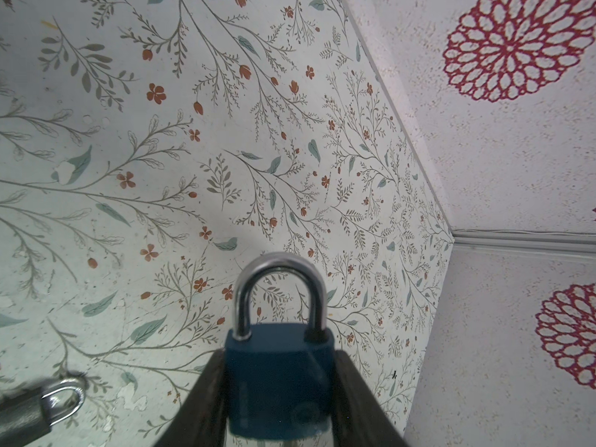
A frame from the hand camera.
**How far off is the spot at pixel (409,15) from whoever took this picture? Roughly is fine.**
Its depth is about 0.42 m.

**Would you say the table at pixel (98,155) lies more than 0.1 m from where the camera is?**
Yes.

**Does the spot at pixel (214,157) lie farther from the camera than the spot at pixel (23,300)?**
Yes.

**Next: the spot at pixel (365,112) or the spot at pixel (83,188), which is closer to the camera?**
The spot at pixel (83,188) is closer.

